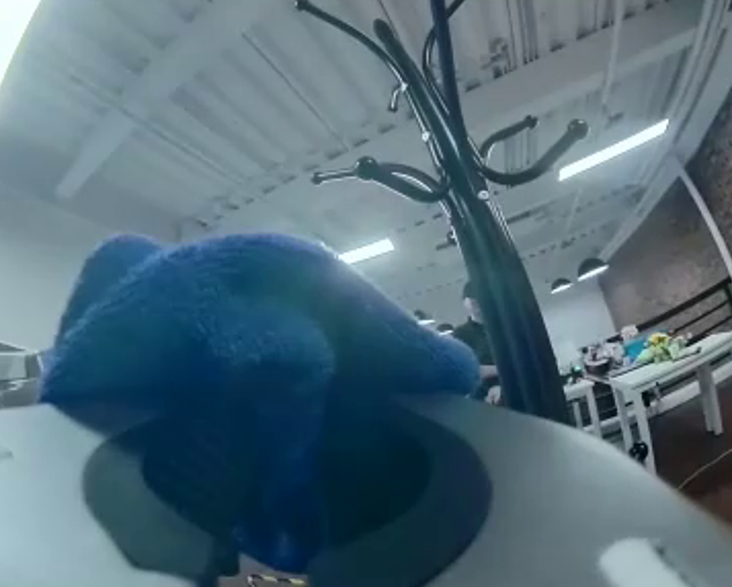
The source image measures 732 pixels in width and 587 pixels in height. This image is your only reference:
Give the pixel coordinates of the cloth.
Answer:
(232, 351)

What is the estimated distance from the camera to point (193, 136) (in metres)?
1.888

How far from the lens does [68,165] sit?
68.70 inches

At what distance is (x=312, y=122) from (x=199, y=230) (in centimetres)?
191.5

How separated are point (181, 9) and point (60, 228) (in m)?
2.015

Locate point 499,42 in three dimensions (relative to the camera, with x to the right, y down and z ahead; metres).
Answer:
(1.024, -1.636, 1.671)

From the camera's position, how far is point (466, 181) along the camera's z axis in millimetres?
309

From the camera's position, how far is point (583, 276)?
470.7 centimetres

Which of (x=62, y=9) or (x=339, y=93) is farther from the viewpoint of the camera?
(x=339, y=93)

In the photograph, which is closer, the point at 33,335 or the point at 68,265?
the point at 33,335

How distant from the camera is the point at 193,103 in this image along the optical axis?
5.274 feet

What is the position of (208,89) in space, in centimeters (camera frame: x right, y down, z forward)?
(-100.1, -130.5, 153.4)

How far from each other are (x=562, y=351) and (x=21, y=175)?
485.0 cm

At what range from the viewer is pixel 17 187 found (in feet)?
4.453

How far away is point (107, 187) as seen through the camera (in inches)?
83.36

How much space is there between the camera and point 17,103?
40.36 inches

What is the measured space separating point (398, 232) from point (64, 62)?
4059mm

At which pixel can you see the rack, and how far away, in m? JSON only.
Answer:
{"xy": [460, 185], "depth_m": 0.313}

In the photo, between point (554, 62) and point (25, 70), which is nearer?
point (25, 70)
